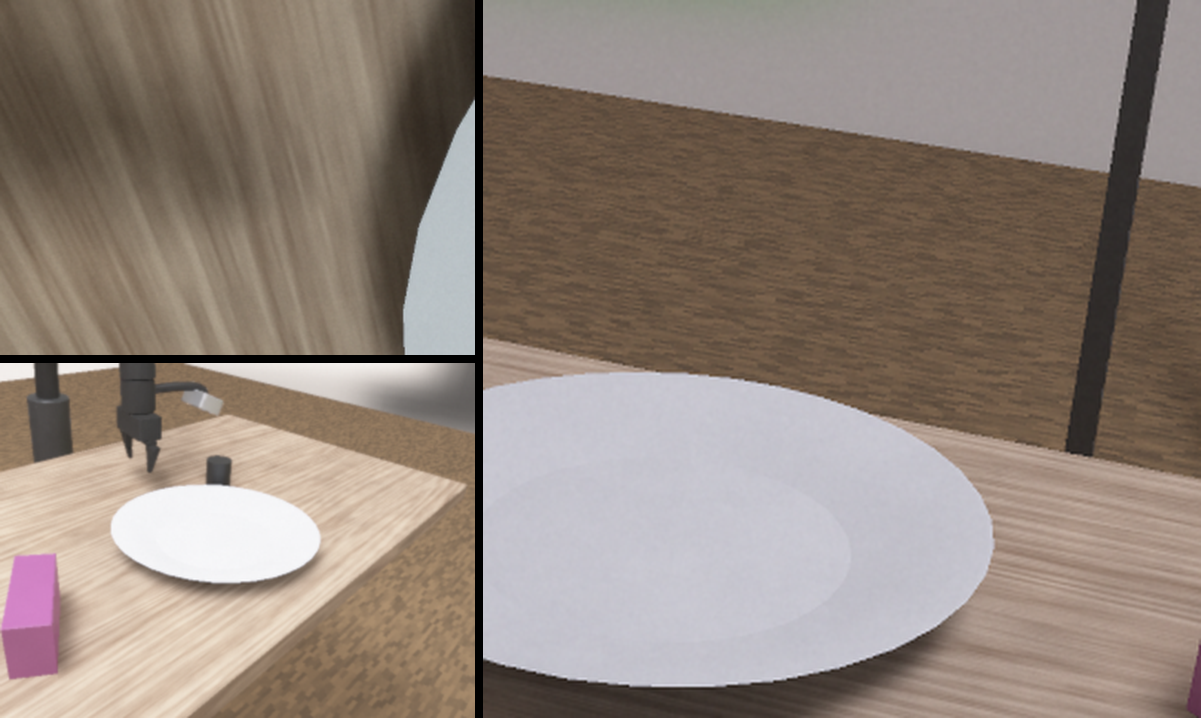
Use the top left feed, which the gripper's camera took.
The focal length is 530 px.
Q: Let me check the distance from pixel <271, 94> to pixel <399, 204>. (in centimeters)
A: Just about 4.6 cm.
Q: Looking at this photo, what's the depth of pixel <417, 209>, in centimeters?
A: It's about 14.0 cm away.
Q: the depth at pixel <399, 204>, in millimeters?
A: Its depth is about 140 mm.
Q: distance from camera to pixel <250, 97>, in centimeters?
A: Roughly 12.4 cm from the viewpoint.
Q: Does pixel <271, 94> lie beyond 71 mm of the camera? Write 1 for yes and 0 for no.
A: 1
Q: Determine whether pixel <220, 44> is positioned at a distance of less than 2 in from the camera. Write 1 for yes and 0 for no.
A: 0
